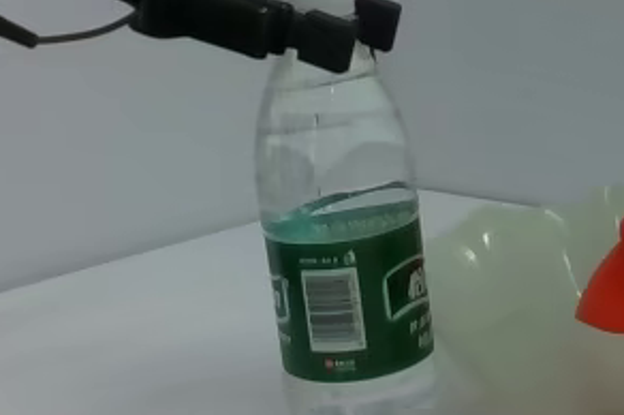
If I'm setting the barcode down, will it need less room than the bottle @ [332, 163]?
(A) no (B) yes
(B) yes
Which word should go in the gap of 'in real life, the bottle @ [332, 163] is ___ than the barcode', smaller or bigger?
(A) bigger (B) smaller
(A) bigger
